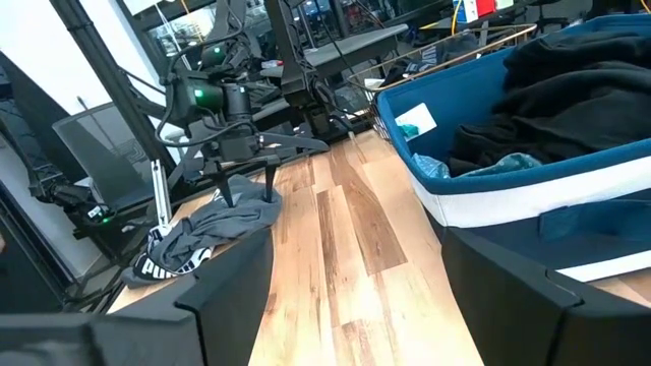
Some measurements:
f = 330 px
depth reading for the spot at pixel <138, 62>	322cm
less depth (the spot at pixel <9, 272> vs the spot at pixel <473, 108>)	the spot at pixel <473, 108>
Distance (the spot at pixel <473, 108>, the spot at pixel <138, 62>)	365cm
